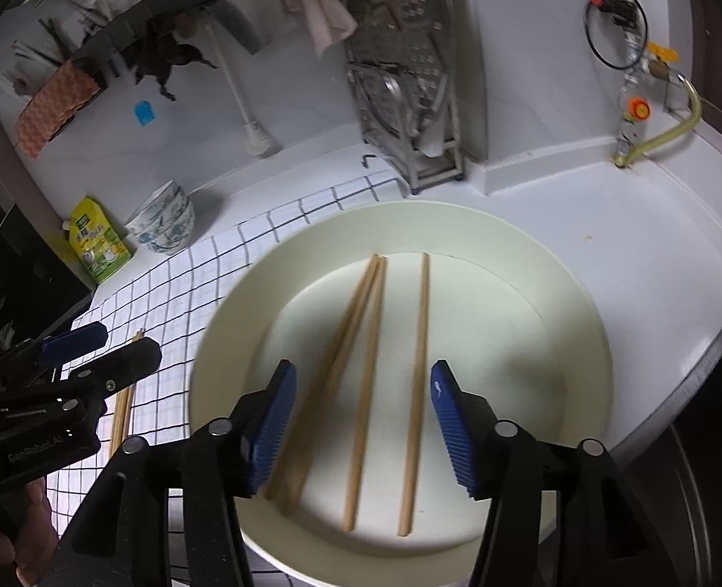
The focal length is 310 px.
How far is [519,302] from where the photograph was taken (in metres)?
0.236

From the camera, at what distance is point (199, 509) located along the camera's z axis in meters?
0.046

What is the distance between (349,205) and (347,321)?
186 mm

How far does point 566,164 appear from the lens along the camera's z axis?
1.167ft

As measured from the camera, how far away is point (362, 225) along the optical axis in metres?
0.280

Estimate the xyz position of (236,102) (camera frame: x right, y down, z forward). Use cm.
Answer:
(-21.3, -32.7, 41.9)

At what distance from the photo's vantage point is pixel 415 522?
0.156 m

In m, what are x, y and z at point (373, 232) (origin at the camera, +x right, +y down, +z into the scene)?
(0.012, -0.057, 0.285)

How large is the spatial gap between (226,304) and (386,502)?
196mm

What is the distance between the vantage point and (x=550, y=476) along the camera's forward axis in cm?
6.0

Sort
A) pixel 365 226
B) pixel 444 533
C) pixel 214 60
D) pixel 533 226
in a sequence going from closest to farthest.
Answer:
pixel 444 533
pixel 365 226
pixel 533 226
pixel 214 60

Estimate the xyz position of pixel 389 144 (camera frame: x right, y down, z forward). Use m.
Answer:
(0.045, -0.232, 0.437)

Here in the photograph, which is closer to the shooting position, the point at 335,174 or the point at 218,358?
the point at 218,358

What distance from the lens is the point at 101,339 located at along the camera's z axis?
0.154 meters

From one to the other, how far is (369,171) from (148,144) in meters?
0.411

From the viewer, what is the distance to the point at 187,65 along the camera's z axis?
33.5 centimetres

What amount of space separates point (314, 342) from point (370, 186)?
0.216 m

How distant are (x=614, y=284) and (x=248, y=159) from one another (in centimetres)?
59.3

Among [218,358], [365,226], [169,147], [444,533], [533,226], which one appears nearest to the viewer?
[444,533]

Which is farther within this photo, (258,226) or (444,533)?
(258,226)

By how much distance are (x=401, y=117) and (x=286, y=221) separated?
0.200 metres

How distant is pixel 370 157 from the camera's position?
489mm
